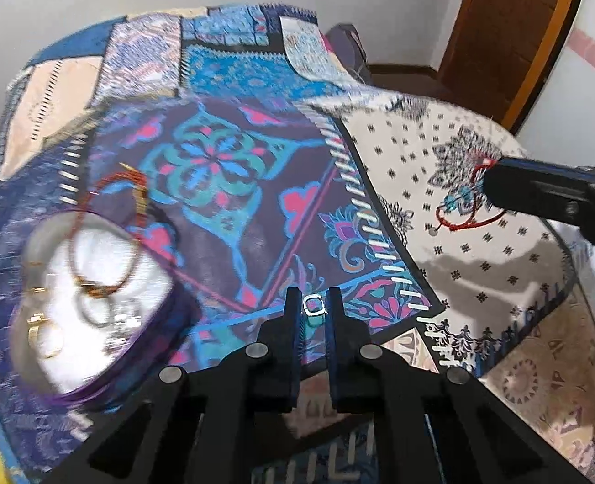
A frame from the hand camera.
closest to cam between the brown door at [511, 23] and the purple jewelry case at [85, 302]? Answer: the purple jewelry case
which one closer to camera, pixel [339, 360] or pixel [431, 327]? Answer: pixel [339, 360]
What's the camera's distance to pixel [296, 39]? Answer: approx. 522 millimetres
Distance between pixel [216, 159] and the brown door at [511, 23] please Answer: approx. 1959 millimetres
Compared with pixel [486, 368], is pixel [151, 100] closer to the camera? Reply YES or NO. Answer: NO
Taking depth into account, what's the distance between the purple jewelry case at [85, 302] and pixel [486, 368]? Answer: approx. 216 millimetres
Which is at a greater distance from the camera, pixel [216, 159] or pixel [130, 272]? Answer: pixel [216, 159]
